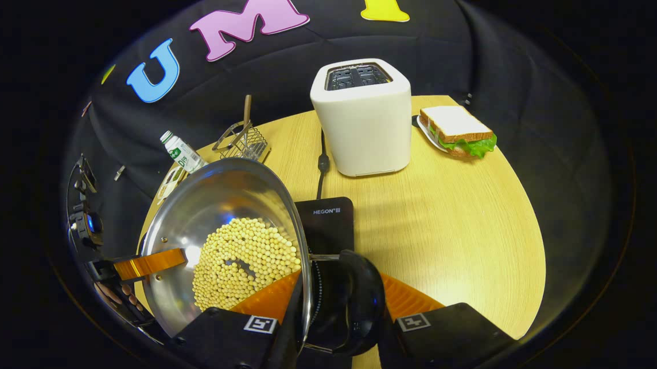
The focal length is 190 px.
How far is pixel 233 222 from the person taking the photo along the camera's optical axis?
8.41 inches

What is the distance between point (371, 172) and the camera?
0.907ft

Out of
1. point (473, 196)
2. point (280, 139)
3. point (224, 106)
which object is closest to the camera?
point (473, 196)

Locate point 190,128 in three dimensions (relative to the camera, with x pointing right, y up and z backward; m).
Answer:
(-0.625, 0.298, -0.619)

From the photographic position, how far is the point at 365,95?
0.556 feet

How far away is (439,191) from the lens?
238mm

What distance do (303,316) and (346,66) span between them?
39.4 cm

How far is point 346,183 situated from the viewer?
29.8cm

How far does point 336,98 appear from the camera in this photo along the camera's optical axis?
0.18 m

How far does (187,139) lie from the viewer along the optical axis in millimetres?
661

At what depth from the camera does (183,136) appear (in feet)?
2.09

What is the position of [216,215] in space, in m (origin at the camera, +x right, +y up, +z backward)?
(-0.155, -0.046, -0.217)

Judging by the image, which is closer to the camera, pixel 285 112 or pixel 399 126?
pixel 399 126

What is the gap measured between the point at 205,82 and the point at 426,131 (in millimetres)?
774

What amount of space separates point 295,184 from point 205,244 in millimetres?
199

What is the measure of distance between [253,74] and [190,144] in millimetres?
498

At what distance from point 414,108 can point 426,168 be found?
0.751 ft

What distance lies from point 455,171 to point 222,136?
0.48 metres

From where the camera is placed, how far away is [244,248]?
0.19m

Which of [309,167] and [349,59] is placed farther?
[349,59]

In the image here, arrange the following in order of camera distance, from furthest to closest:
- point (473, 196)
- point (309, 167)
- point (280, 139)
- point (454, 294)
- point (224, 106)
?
point (224, 106) > point (280, 139) > point (309, 167) > point (473, 196) > point (454, 294)

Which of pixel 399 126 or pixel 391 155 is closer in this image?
pixel 399 126

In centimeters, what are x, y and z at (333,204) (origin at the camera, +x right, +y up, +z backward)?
(0.6, -2.8, -22.4)
